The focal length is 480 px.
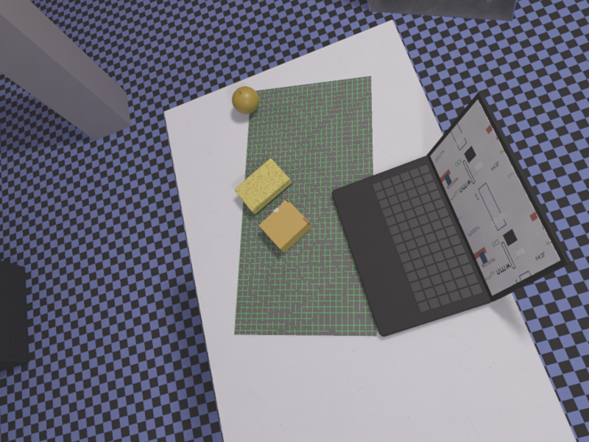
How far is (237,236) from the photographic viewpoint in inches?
39.80

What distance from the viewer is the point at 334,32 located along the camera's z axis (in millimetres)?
2263

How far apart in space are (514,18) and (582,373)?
1437 mm

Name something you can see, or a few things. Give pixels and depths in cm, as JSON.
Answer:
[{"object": "box", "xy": [285, 225], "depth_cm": 95.3}, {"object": "sponge", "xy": [263, 186], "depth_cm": 99.5}, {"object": "laptop", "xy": [448, 227], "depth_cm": 88.8}]

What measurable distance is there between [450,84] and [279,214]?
1.384m

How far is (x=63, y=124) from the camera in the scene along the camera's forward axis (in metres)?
2.535

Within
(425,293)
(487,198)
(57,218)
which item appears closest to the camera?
(487,198)

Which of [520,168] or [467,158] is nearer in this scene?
[520,168]

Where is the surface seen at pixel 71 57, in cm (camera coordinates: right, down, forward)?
(-95.4, -70.0, 205.3)

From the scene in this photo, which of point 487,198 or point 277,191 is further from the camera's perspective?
point 277,191

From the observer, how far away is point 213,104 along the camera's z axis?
113.4 centimetres

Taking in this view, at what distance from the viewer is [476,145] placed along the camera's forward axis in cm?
80.3

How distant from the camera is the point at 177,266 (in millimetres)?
2099

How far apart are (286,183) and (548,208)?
123.0 centimetres

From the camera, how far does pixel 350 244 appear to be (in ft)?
3.040

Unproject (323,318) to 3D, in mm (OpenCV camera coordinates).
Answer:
(55, 184, 908)

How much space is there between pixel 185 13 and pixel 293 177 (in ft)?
6.324

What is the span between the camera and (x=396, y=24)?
2188 mm
